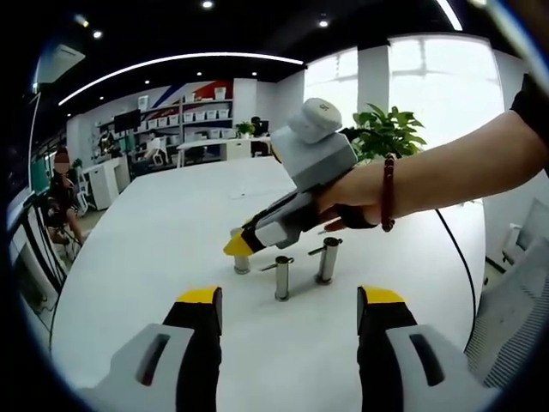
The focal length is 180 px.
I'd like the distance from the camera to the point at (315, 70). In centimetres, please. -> about 349 cm
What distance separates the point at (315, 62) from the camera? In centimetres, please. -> about 339 cm
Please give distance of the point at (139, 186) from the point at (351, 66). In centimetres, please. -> about 385 cm
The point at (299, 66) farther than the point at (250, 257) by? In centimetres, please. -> about 355 cm
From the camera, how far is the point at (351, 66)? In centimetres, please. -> about 256 cm
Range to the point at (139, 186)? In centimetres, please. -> about 61 cm
